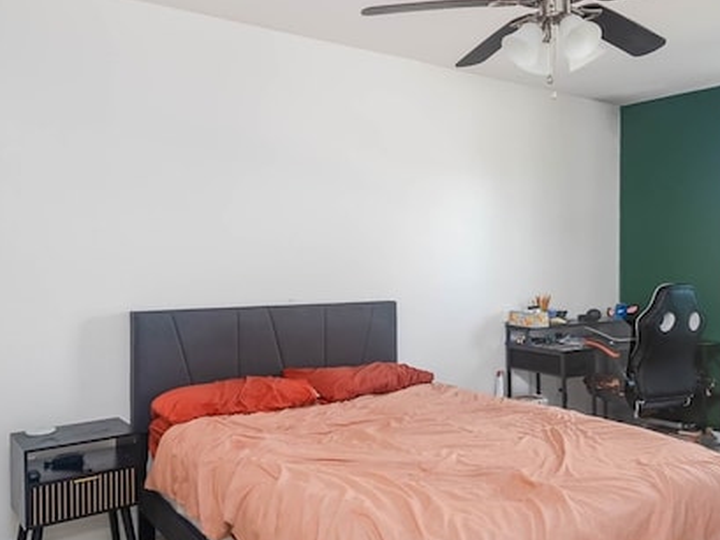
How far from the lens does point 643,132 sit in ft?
16.8

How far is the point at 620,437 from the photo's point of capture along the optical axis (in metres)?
2.49

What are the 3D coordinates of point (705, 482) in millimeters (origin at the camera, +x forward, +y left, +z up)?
(2083, -1115, -690)

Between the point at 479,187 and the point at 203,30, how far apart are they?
2.02 m

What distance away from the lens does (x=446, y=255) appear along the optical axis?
4.36 m

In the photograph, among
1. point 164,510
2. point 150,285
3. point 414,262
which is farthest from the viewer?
point 414,262

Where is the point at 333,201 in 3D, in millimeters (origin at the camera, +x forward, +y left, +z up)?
(3922, 146, 399)

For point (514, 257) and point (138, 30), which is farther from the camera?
point (514, 257)

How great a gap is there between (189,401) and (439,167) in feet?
7.16

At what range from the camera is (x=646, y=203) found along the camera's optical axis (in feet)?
16.7

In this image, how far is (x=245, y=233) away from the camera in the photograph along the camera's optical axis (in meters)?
3.63

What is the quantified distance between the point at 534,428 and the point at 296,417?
1.03 m

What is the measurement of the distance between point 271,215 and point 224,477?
1.70m

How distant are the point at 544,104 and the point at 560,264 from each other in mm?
1205

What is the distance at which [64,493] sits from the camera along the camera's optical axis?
2.74 metres

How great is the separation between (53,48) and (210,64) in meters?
0.71

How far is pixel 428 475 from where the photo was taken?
2.13 m

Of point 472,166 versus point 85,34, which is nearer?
point 85,34

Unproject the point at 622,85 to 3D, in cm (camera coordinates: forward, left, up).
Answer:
(461, -188, 132)

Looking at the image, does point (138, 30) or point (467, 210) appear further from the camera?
point (467, 210)

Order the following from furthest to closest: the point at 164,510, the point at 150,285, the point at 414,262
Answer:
the point at 414,262 > the point at 150,285 > the point at 164,510

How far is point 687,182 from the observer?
4.77 meters

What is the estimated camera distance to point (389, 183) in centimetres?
412
